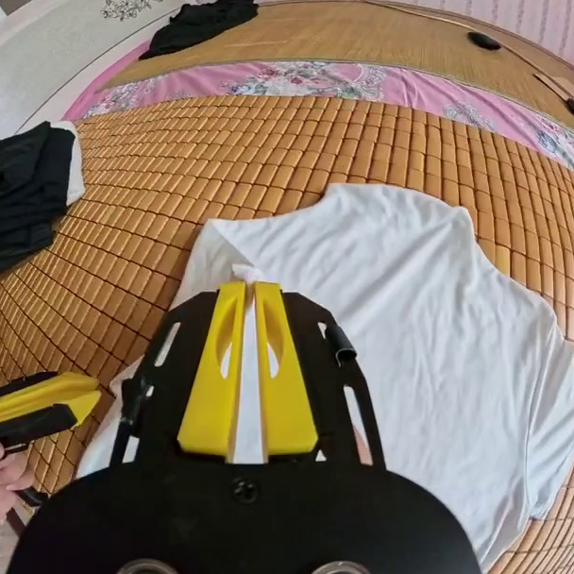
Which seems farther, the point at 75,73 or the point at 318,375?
the point at 75,73

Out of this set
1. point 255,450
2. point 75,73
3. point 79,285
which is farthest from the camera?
point 75,73

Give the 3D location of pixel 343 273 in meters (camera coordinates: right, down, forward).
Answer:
(0.058, -0.014, 0.269)

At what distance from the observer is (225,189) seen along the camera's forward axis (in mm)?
341

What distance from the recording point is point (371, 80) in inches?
16.43

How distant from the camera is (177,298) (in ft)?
0.92

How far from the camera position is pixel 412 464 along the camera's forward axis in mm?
190

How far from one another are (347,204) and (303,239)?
6.6 centimetres

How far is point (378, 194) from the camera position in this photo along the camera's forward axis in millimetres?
284

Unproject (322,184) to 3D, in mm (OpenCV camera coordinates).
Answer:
(47, -128, 318)

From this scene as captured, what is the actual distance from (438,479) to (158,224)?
43.5cm

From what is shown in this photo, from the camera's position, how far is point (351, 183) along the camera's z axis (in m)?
0.30

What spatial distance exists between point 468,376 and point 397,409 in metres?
0.08

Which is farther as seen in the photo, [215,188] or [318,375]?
[215,188]

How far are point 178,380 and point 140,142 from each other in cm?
55.6

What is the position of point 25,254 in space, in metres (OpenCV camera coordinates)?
(-0.492, -0.062, 0.341)

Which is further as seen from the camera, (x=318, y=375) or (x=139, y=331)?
(x=139, y=331)

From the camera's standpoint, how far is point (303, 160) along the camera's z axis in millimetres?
341

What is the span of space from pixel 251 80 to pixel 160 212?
38.7 cm

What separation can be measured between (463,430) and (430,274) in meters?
0.15

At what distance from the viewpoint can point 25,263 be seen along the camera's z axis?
0.36 m

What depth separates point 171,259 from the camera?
1.005 feet

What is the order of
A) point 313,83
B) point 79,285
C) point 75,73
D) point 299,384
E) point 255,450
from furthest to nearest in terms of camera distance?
point 75,73 > point 313,83 > point 79,285 > point 255,450 > point 299,384
